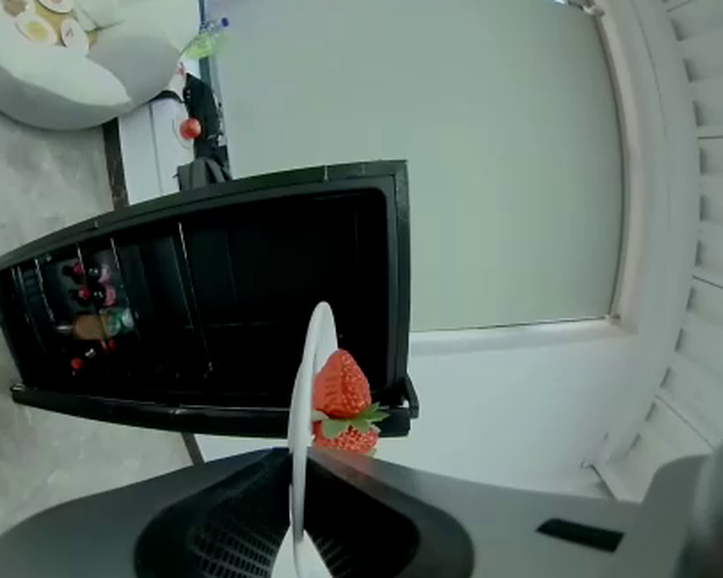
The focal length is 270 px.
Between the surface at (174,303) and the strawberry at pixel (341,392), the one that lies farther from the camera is the surface at (174,303).
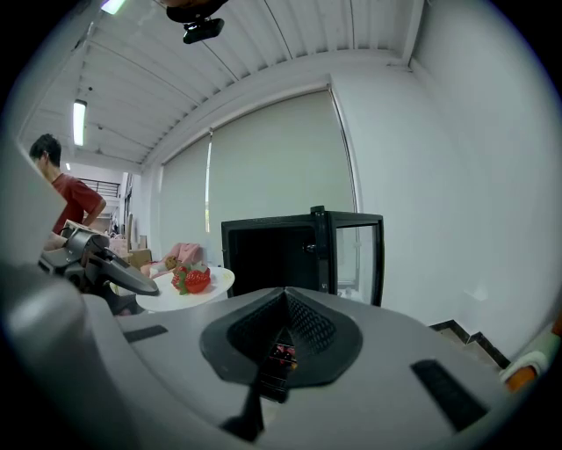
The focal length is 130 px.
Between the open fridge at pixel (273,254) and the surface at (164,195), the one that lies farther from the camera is the surface at (164,195).
